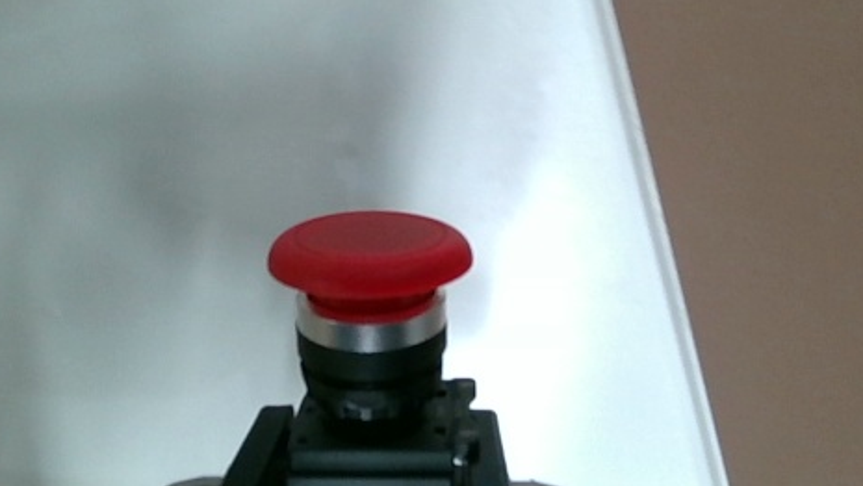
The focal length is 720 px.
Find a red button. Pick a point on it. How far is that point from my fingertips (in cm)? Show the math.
Where the fingertips would meet: pixel (382, 453), depth ≈ 16.4 cm
Red button: pixel (364, 264), depth ≈ 13.5 cm
Forward = object depth - fingertip depth = 13.5 - 16.4 = -2.9 cm
Right of the fingertips ≈ -0.1 cm
Down from the fingertips ≈ -4.6 cm
Distance = sqrt(forward^2 + right^2 + down^2) = sqrt((-2.9)^2 + (-0.1)^2 + (-4.6)^2) = 5.4 cm
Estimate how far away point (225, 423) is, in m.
0.23
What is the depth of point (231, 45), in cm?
22.8
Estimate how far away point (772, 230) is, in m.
0.28
